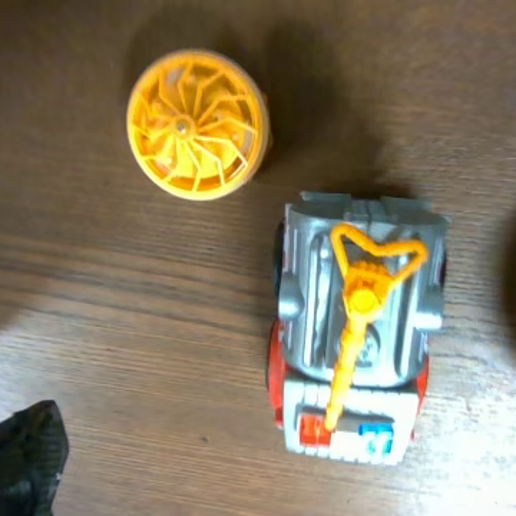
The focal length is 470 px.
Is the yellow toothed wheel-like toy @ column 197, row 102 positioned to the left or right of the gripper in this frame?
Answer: left
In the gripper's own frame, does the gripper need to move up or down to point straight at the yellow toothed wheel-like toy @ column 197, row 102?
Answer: up
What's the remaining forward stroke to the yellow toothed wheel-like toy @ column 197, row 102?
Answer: 3.9 in
